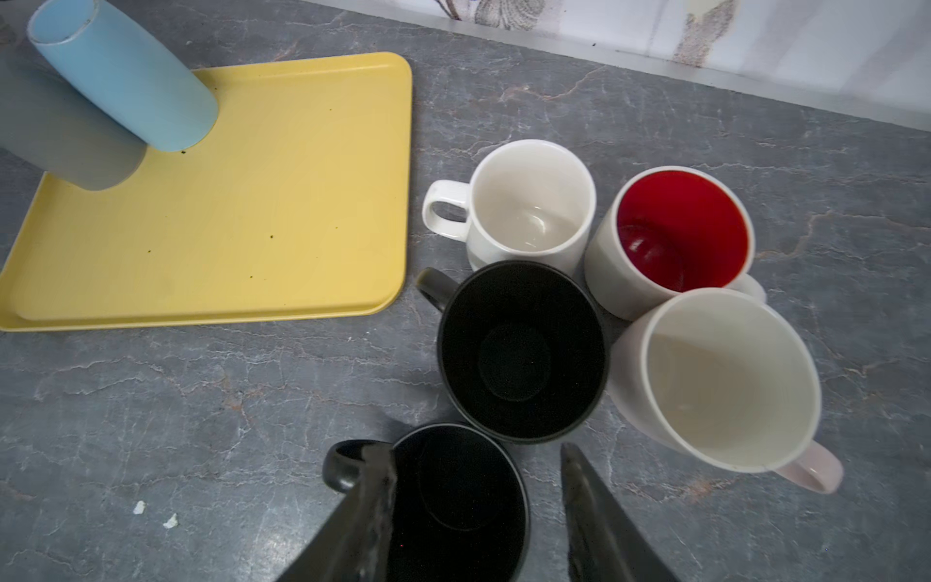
A crop window is centered on the light blue mug located at 126,85. To re-center it on the black mug located at 454,498, which way should it slide, right or left? Return JSON. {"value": "right"}
If the camera swivels sideways, in which direction, left or right, does the light blue mug located at 126,85 get centred before it is lost? Return JSON. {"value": "left"}
If the image is read out row by row starting from the top, is the light blue mug located at 126,85 reached after the black mug located at 454,498? Return JSON. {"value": "no"}
